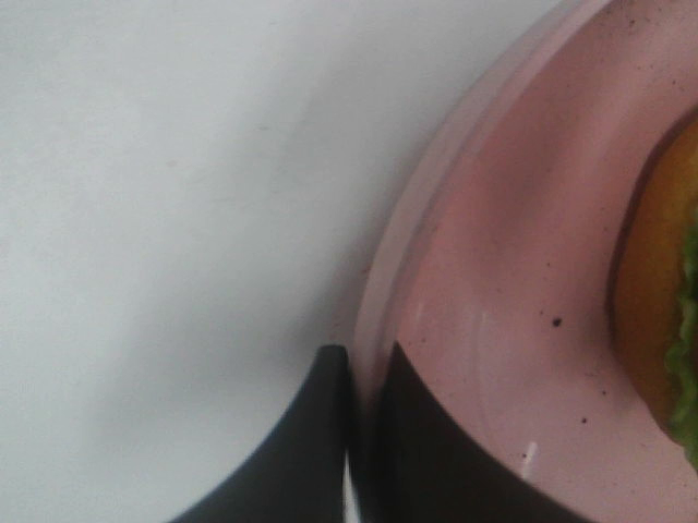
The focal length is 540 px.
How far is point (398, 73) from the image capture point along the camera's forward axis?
0.143 m

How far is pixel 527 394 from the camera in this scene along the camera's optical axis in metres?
0.143

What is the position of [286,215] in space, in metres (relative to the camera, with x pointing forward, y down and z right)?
(0.146, -0.007, -0.017)

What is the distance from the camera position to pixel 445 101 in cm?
14.7

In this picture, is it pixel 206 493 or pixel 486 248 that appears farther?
pixel 206 493

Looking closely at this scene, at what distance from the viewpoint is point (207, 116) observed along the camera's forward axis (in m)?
0.136

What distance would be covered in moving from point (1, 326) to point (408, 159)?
0.371 ft

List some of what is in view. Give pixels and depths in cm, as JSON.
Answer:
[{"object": "burger", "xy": [653, 283], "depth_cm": 13.7}, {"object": "plate", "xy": [491, 251], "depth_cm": 13.1}, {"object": "white table", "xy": [165, 163], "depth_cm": 13.7}]

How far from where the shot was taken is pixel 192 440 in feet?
0.518

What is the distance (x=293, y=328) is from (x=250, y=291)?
0.055 ft

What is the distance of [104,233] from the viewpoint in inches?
5.43

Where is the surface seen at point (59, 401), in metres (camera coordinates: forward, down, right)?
(0.147, 0.042, -0.078)

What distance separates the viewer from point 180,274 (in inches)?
5.70

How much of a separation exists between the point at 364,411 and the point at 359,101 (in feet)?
0.270

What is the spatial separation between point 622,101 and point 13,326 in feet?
0.524

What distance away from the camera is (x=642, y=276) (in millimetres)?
139
